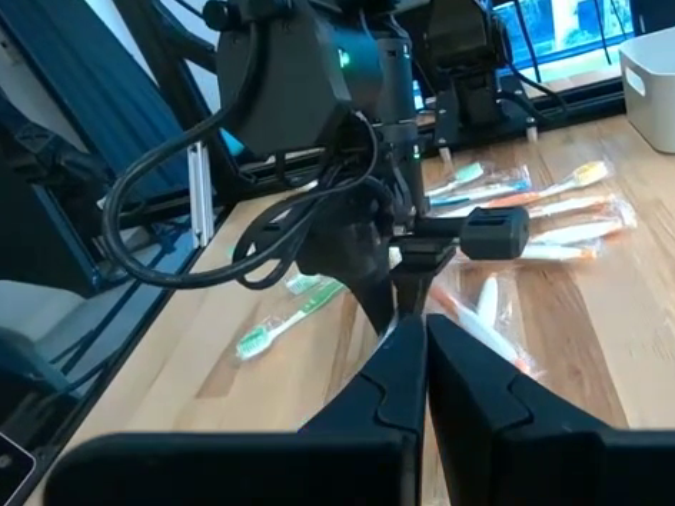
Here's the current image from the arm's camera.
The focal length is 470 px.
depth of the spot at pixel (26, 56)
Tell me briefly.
Estimated at 226cm.
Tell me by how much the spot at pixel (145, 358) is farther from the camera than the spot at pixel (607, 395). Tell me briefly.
Looks like 19cm.
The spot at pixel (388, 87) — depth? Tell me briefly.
Roughly 27cm from the viewpoint.
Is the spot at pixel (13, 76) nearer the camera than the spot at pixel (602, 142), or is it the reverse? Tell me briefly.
Closer: the spot at pixel (602, 142)
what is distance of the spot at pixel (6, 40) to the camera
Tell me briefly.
Somewhere near 221cm.
